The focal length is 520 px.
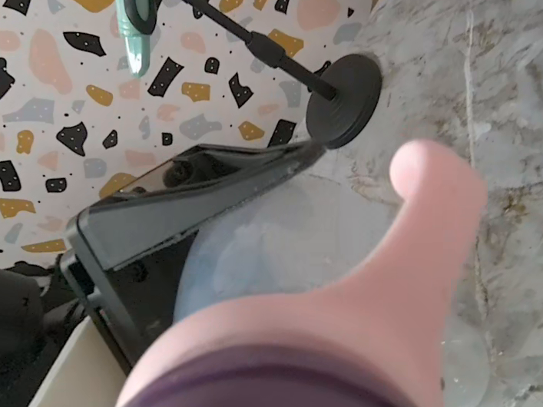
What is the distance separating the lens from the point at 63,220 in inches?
28.84

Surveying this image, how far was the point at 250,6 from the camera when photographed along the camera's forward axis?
26.99 inches

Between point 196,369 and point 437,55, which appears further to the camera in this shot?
point 437,55

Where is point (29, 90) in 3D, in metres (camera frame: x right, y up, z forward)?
(-0.298, 0.129, 0.642)

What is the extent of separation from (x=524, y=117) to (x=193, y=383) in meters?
0.451

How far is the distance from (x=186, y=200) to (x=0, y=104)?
569 millimetres

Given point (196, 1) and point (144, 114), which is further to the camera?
point (144, 114)

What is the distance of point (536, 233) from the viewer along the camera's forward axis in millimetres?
406

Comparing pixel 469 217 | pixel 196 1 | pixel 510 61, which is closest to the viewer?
pixel 469 217

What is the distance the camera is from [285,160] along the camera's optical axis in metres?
0.168

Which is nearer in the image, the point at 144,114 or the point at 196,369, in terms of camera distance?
the point at 196,369

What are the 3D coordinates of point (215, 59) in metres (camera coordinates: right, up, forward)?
(-0.076, 0.181, 0.706)

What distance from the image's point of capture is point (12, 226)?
0.711 metres

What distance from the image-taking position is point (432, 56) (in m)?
0.556

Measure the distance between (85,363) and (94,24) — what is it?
543mm

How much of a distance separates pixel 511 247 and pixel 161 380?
0.405 meters

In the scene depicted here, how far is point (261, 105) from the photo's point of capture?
761 millimetres

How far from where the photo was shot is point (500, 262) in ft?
1.383

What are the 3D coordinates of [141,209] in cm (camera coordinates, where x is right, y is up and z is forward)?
(-4.3, -0.2, 17.1)

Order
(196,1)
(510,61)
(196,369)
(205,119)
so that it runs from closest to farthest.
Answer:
(196,369), (510,61), (196,1), (205,119)

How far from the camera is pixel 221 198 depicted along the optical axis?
0.554 ft

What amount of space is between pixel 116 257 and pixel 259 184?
5.4 centimetres

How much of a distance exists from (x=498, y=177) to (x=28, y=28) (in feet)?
1.759
